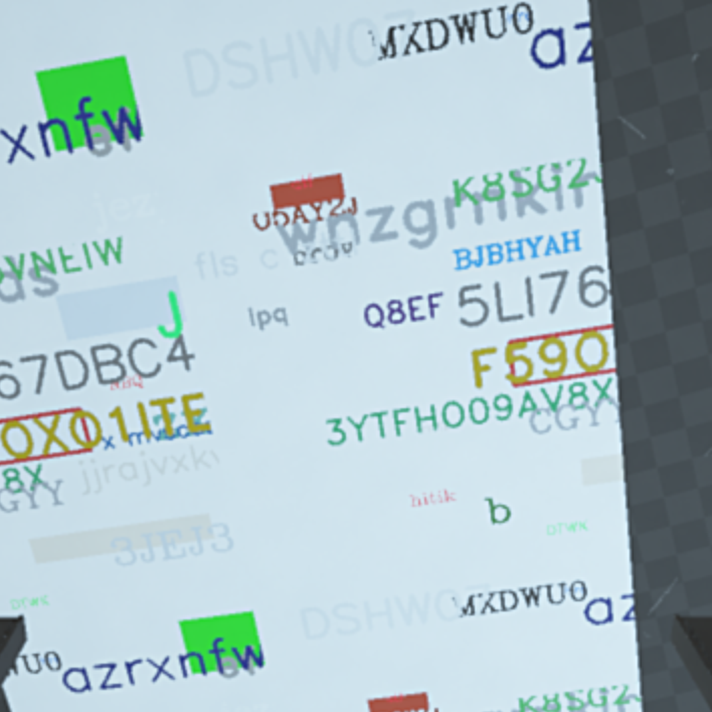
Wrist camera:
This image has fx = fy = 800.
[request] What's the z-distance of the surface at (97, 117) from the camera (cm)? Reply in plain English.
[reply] It's roughly 21 cm from the lens.
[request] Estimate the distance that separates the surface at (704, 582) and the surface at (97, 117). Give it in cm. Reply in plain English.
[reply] Just about 23 cm.
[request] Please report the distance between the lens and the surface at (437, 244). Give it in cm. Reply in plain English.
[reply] About 23 cm.
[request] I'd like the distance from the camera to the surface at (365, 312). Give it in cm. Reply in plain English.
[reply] Somewhere near 23 cm.
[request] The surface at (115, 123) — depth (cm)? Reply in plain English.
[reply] The camera is 21 cm from the surface at (115, 123).
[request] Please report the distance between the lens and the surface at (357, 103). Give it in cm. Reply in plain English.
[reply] 21 cm, roughly.
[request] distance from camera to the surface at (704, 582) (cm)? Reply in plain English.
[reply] Close to 26 cm.
